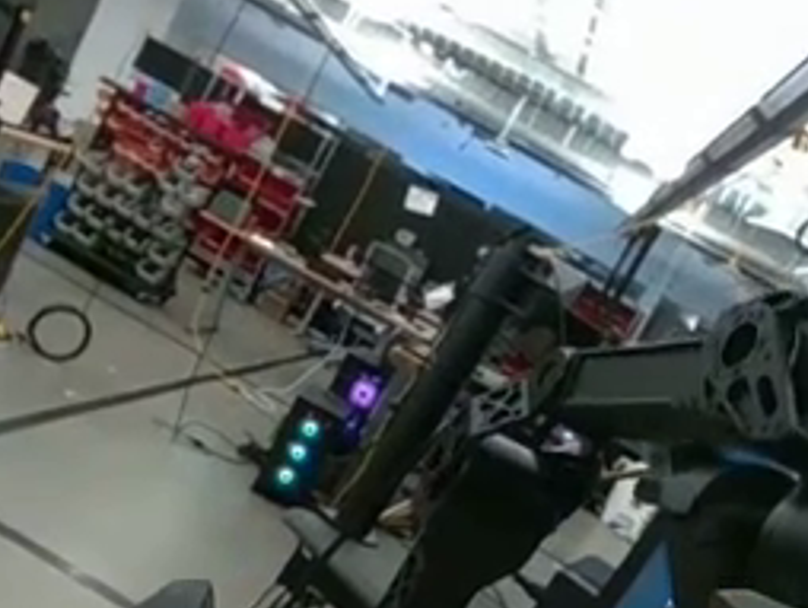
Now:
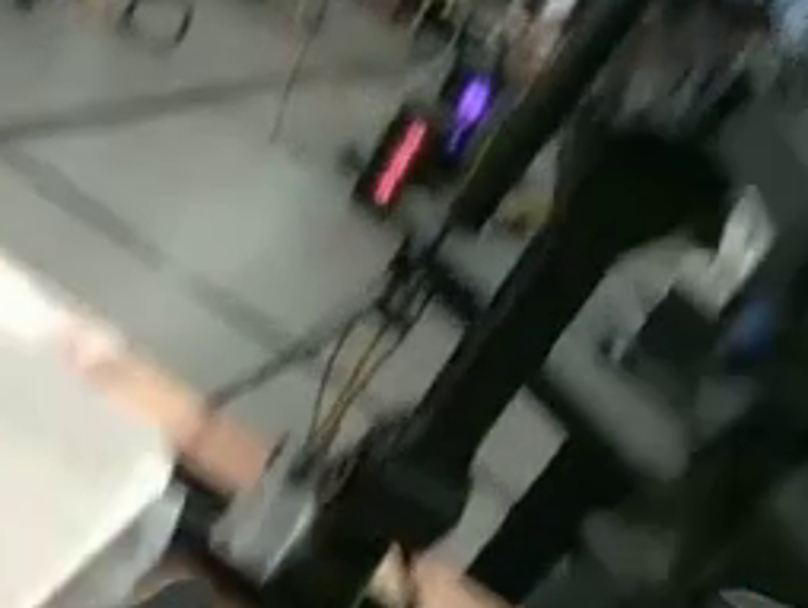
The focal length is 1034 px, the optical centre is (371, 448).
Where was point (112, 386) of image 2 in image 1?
out of view
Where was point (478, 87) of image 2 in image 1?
[368, 379]
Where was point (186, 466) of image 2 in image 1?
out of view
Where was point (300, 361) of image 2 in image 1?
out of view
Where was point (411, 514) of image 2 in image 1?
out of view
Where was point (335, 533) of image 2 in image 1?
out of view
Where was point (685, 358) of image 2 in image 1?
out of view
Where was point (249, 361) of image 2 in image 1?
out of view
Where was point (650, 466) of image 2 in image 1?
out of view
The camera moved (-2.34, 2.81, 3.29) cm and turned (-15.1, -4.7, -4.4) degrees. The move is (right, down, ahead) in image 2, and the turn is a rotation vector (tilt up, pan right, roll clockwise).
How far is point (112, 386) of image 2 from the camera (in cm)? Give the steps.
In image 1: out of view, so can't triangulate
Depth by eye: about 80.8 cm
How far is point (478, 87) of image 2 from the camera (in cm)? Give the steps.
In image 1: (368, 379)
Lens distortion: small
Corrected for the turn = (368, 379) rotated by (15.1, 4.7, 4.4) degrees = (472, 96)
Disparity in y = 96 - 87 = 9 px, too small to triangulate
Depth by eye: about 437.0 cm
